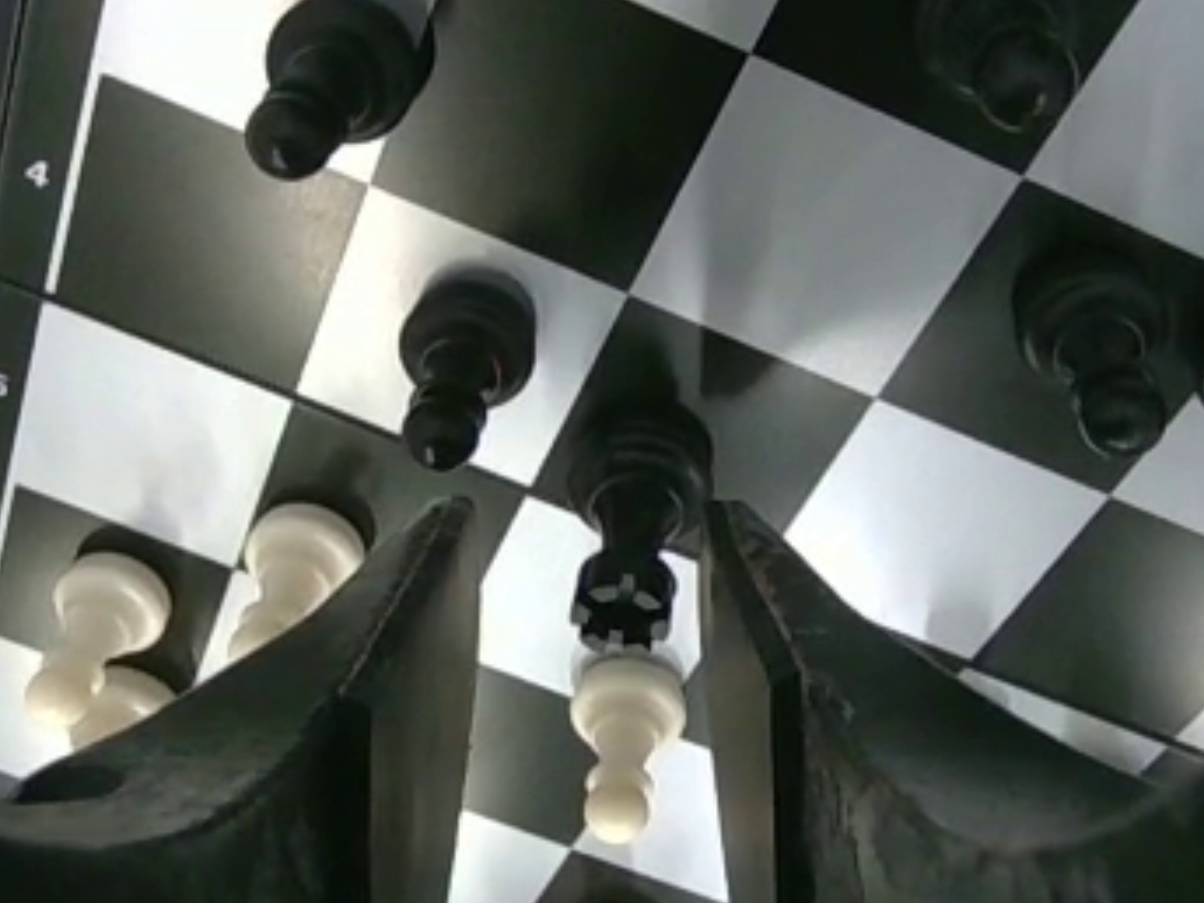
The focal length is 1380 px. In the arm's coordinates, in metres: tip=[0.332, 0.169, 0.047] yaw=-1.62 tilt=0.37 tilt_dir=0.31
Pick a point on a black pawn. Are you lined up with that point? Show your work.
Black pawn: pixel (642, 502)
Where the gripper would land: (595, 474)
Error right in the image ≈ 0.006 m
Error up in the image ≈ -0.002 m
Image right, in the arm's axes = (cos(yaw), sin(yaw)) = (cos(-1.62), sin(-1.62)) = (-0.049, -0.999)
Image up, in the arm's axes = (-sin(yaw), cos(yaw)) = (0.999, -0.049)
Move = error right · image right + error up · image up = 0.006 · (-0.049, -0.999) + (-0.002) · (0.999, -0.049) = (-0.002, -0.006) m
Target = tip + move = (0.332, 0.169) + (-0.002, -0.006) = (0.330, 0.163) m
Length of the move = √((-0.002)² + (-0.006)²) = 0.006 m
Lined up (within 0.02 m)? 0.006 < 0.02, so yes
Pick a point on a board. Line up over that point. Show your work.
Board: pixel (15, 316)
Where the gripper would land: (595, 474)
Error right in the image ≈ -0.074 m
Error up in the image ≈ 0.012 m
Image right, in the arm's axes = (cos(yaw), sin(yaw)) = (cos(-1.62), sin(-1.62)) = (-0.049, -0.999)
Image up, in the arm's axes = (-sin(yaw), cos(yaw)) = (0.999, -0.049)
Move = error right · image right + error up · image up = -0.074 · (-0.049, -0.999) + 0.012 · (0.999, -0.049) = (0.016, 0.073) m
Target = tip + move = (0.332, 0.169) + (0.016, 0.073) = (0.348, 0.242) m
Length of the move = √(0.016² + 0.073²) = 0.075 m
Already lined up (within 0.02 m)? 0.075 ≥ 0.02, so no
